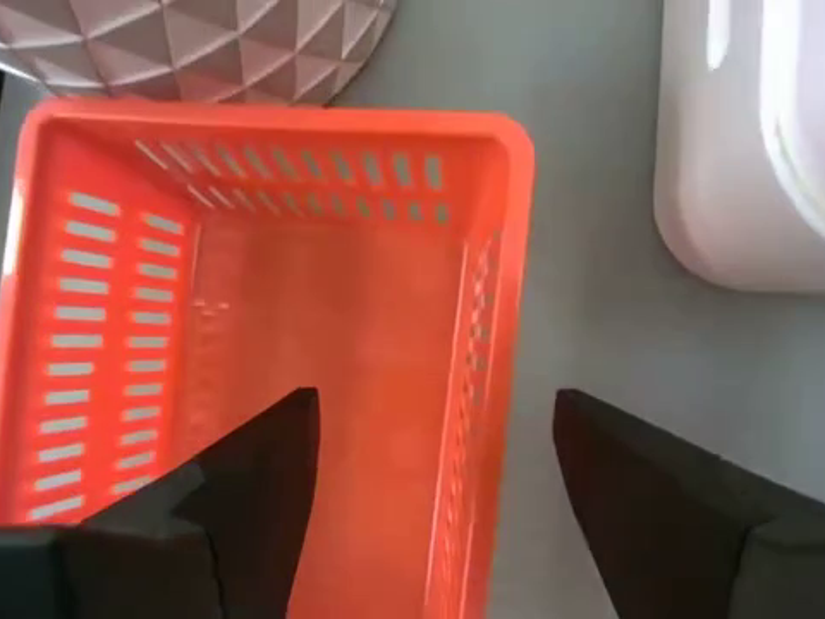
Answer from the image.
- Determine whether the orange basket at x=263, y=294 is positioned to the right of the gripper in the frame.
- nope
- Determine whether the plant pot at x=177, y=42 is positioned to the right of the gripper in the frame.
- nope
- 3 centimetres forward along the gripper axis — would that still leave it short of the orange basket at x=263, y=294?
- yep
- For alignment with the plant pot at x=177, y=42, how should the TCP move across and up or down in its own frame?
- left 55 millimetres; up 70 millimetres
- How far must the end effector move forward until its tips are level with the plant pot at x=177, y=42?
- around 33 millimetres
